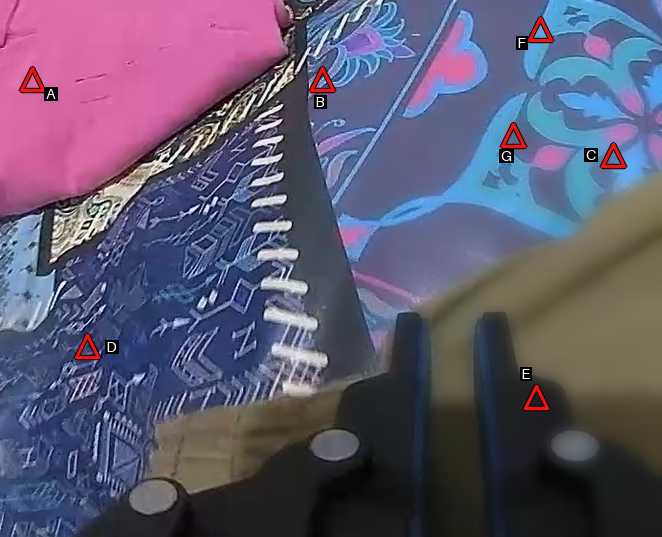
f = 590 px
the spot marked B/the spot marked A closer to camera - The spot marked B
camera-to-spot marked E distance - 9.0 centimeters
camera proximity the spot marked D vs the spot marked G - The spot marked G
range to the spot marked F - 16.8 centimeters
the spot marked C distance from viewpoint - 14.8 centimeters
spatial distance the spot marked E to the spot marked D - 18.5 centimeters
